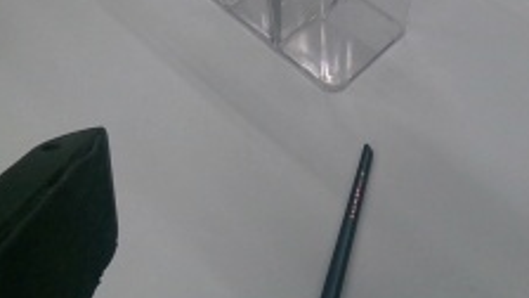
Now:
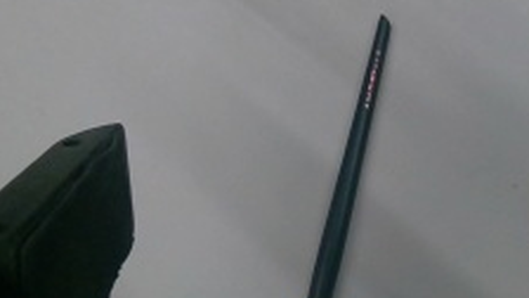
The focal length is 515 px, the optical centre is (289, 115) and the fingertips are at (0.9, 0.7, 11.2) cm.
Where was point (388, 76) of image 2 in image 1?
[370, 193]
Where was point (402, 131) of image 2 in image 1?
[381, 239]
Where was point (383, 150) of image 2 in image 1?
[365, 254]
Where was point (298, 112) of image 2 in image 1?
[295, 219]
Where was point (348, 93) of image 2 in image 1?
[336, 205]
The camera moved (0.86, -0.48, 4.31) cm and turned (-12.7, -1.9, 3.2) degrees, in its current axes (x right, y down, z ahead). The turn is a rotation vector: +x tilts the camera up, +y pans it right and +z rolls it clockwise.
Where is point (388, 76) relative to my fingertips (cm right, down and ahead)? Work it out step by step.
Match in image 1: (370, 193)
Lens distortion: small
With the camera's turn undone = (370, 193) rotated by (12.7, 1.9, -3.2) degrees = (388, 73)
Parallax in y = 73 - 76 = -3 px, too small to triangulate
Depth ≈ 19.1 cm
Right of the camera = (x - centre x) · depth / focal length = (388 - 289) · 19.1 / 515 = 3.7 cm
Down from the camera = (y - centre y) · depth / focal length = (76 - 115) · 19.1 / 515 = -1.4 cm
From the fingertips = (right, down, depth) - fingertips = (3.7, -1.4, 19.1) - (0.9, 0.7, 11.2) = (2.8, -2.1, 7.9) cm
If I closed now, would that point be between the fingertips? no
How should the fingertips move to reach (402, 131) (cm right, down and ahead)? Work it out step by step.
Match in image 1: (381, 239)
Lens distortion: small
With the camera's turn undone = (381, 239) rotated by (12.7, 1.9, -3.2) degrees = (400, 117)
Parallax in y = 117 - 131 = -14 px
Pixels from centre = 117 - 115 = 2 px
Depth = (focal length · move down - pixels from centre · move ahead) / parallax = (515 · (-0.48) - 2 · 4.31) / (-14) = (-247.2 - 8.62) / (-14) = -255.82 / (-14) = 18.3 cm
Right of the camera = (x - centre x) · depth / focal length = (402 - 289) · 18.3 / 515 = 4.0 cm
Down from the camera = (y - centre y) · depth / focal length = (131 - 115) · 18.3 / 515 = 0.6 cm
From the fingertips = (right, down, depth) - fingertips = (4.0, 0.6, 18.3) - (0.9, 0.7, 11.2) = (3.1, -0.1, 7.1) cm
If I closed now, would that point be between the fingertips? no
